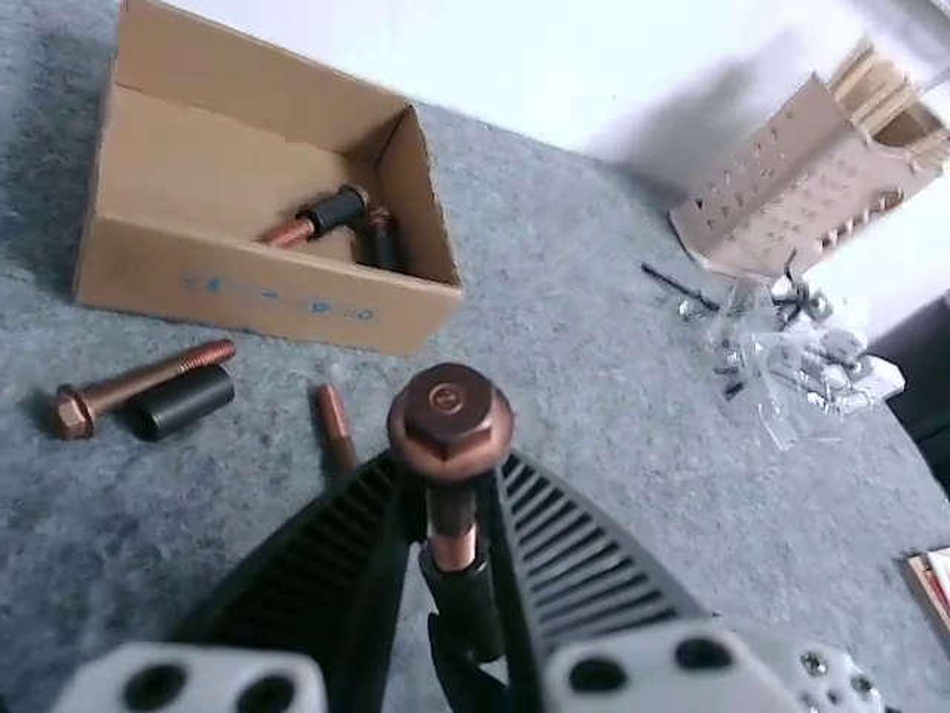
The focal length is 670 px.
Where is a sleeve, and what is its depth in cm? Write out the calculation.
Location: (181, 403)
Endpoints: (141, 420), (231, 378)
Size in pixels = √((231 - 141)² + (420 - 378)²) = 99 px
Actual size ≈ 3.5 cm
Distance from the camera = focal length × actual size / size in pixels = 670 × 3.5 / 99 = 23.7 cm
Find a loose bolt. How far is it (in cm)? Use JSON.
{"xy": [143, 382], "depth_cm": 24.7}
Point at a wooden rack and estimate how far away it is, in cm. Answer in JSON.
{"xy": [809, 170], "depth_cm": 50.8}
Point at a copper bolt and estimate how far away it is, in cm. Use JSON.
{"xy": [450, 419], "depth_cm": 11.1}
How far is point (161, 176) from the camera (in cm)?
31.9
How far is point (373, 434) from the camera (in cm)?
29.8
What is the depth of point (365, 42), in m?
0.448
